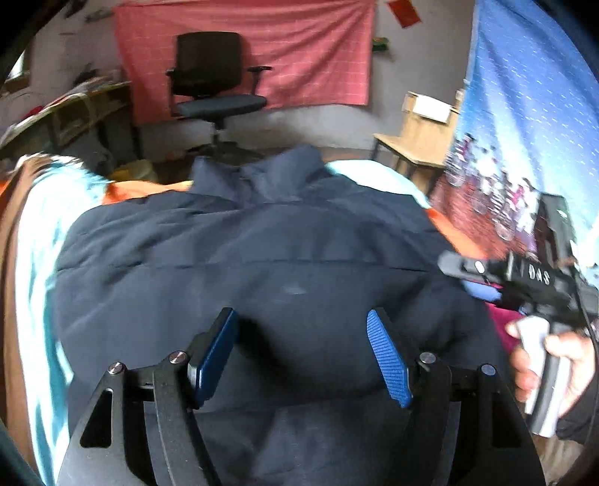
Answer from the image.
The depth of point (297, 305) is 134 millimeters.
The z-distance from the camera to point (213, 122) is 1096 millimeters.
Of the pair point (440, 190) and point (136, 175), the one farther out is point (440, 190).
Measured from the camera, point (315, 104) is 1588 millimeters away.
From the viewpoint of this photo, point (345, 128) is 1810 millimeters away.
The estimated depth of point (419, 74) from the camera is 1511 millimeters.
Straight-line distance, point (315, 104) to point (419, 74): 1167 millimeters.
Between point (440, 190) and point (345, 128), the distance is 1204 millimeters.
